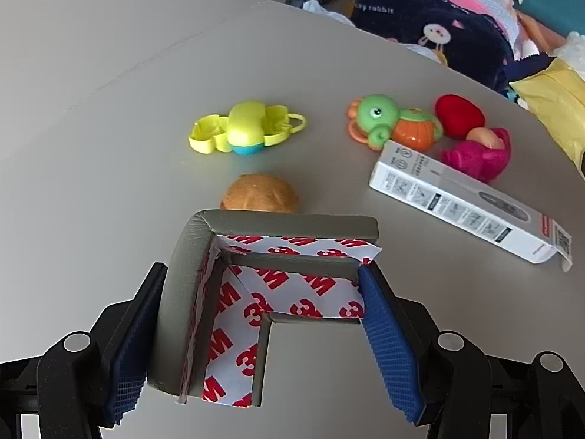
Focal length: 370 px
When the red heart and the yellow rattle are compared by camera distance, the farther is the red heart.
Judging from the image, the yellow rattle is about 7.7 centimetres long.
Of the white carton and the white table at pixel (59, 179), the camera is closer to the white carton.
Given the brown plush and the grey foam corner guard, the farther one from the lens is the brown plush.
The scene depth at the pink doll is 23.2 centimetres.
